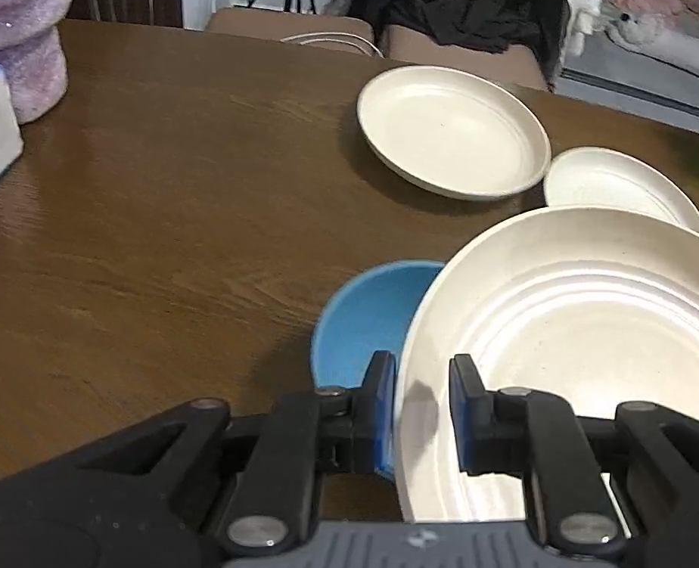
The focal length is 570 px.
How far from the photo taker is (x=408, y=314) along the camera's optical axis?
1.300 feet

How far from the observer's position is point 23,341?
0.378 meters

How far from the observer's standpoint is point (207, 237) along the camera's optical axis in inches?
18.17

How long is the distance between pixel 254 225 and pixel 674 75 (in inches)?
111.28

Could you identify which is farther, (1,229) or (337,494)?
(1,229)

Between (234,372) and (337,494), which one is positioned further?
(234,372)

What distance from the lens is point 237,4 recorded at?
1638mm

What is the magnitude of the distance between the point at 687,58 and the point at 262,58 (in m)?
2.782

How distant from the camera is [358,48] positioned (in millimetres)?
1138

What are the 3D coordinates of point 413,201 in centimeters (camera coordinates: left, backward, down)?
(-5.9, -52.3, -7.7)

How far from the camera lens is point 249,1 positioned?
1672 millimetres

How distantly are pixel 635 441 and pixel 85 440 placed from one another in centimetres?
35.8

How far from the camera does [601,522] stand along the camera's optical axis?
0.198 ft

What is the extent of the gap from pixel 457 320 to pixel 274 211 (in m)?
0.334

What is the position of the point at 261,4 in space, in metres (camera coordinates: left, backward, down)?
(0.315, -1.699, -0.908)

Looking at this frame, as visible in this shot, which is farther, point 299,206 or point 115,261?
point 299,206

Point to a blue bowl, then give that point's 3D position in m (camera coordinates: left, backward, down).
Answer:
[365,321], at (-0.010, -0.380, 0.025)

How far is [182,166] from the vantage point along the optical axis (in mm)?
504
